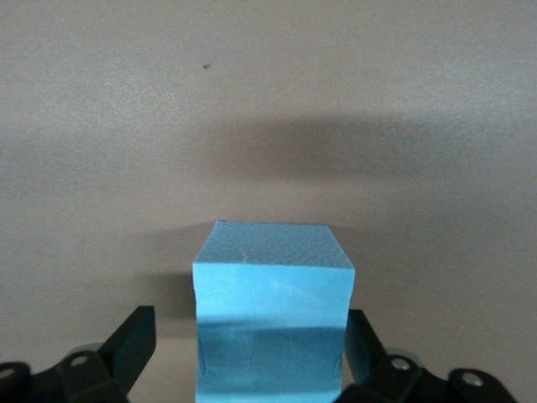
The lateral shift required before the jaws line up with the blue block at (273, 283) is 0.011 m right.
